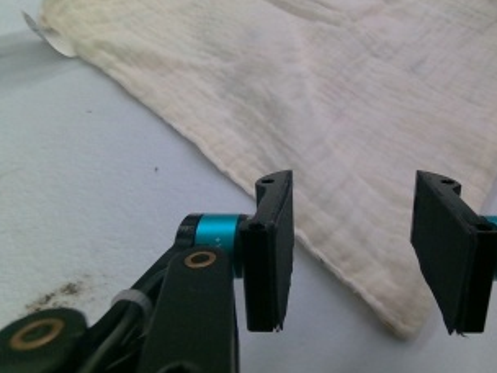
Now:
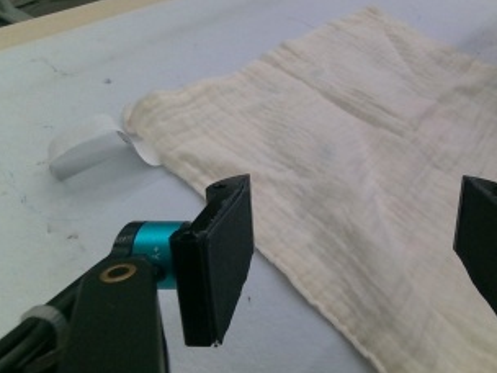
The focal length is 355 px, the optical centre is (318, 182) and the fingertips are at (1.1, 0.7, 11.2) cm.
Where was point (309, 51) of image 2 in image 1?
out of view
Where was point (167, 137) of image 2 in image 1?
[81, 25]
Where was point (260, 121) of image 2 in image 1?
[189, 18]
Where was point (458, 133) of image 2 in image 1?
[402, 27]
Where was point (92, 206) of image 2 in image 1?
out of view
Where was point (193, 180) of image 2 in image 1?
[109, 67]
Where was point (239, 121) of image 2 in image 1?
[167, 19]
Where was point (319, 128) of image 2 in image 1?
[249, 18]
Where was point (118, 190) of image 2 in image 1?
[26, 78]
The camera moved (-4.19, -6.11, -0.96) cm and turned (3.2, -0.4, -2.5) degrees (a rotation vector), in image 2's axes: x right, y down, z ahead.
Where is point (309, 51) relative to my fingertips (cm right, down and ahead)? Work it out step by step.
Same point in image 1: out of view, so can't triangulate
Estimated depth ≈ 34.3 cm
Right of the camera = (x − centre x) × depth ÷ focal length = (309 − 318) × 34.3 ÷ 355 = -0.9 cm
Down from the camera = (y − centre y) × depth ÷ focal length = (51 − 182) × 34.3 ÷ 355 = -12.7 cm
Offset = (right, down, depth) − fingertips = (-0.9, -12.7, 34.3) − (1.1, 0.7, 11.2) = (-2.0, -13.4, 23.1) cm
Between the fingers? no
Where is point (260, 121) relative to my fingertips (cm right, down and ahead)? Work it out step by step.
Same point in image 1: (189, 18)
Lens distortion: small
With the camera's turn undone = (189, 18) rotated by (-3.2, 0.4, 2.5) degrees = (202, 37)
Shift in y = 37 − 121 = -84 px
Pixels from centre = 37 − 182 = -145 px
Depth = (focal length × move down − pixels from centre × move ahead) ÷ shift = (355 × (-6.11) − (-145) × (-0.96)) ÷ (-84) = (-2169.05 − 139.2) ÷ (-84) = -2308.25 ÷ (-84) = 27.5 cm
Right of the camera = (x − centre x) × depth ÷ focal length = (260 − 318) × 27.5 ÷ 355 = -4.5 cm
Down from the camera = (y − centre y) × depth ÷ focal length = (121 − 182) × 27.5 ÷ 355 = -4.7 cm
Offset = (right, down, depth) − fingertips = (-4.5, -4.7, 27.5) − (1.1, 0.7, 11.2) = (-5.6, -5.4, 16.3) cm
Between the fingers? no
